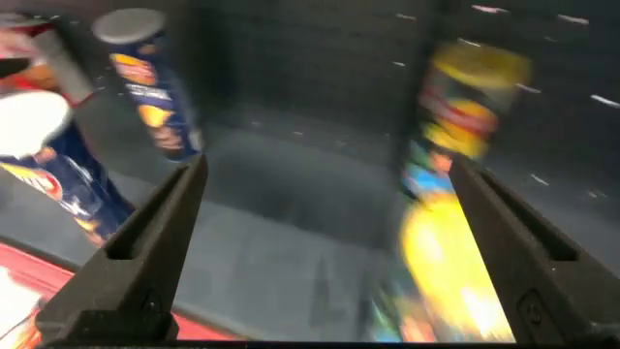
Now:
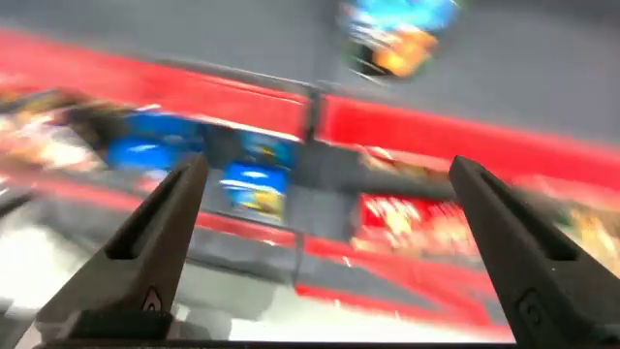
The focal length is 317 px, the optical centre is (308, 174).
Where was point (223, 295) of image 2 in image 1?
out of view
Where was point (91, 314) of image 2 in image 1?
on the gripper
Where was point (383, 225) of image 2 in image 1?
out of view
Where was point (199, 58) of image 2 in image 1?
[259, 332]
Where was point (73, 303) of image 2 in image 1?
on the gripper
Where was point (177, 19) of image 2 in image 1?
[247, 288]
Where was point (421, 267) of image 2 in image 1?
out of view
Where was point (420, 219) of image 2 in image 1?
out of view
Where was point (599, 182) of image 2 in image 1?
out of view
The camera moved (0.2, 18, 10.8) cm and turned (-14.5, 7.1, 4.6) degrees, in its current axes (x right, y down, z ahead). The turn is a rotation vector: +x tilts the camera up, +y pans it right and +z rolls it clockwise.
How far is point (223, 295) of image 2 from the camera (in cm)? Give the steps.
In image 1: out of view, so can't triangulate
Depth ~ 95.3 cm
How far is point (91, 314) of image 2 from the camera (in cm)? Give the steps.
In image 1: it moves with the camera, so can't triangulate
Depth ~ 6.0 cm
